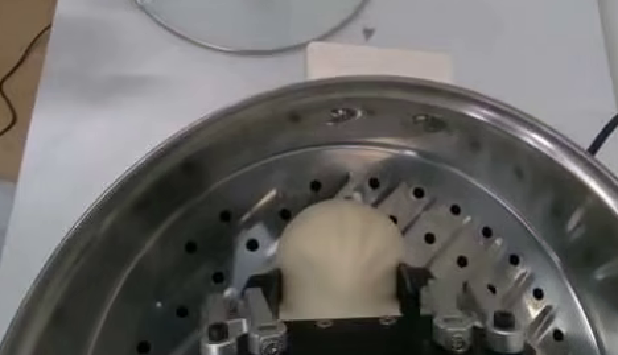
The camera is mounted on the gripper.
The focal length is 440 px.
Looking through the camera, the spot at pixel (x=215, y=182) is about 23.1cm away.
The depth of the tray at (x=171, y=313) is 22.6cm.
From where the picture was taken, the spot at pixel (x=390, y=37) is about 46.1cm away.
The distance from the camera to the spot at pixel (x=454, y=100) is 20.9cm.
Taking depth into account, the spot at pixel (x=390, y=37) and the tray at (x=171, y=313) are 35.8cm apart.
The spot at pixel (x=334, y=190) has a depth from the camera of 24.8cm.
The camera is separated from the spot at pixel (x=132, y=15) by 43.6cm.
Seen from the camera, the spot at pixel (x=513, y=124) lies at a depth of 20.4cm.
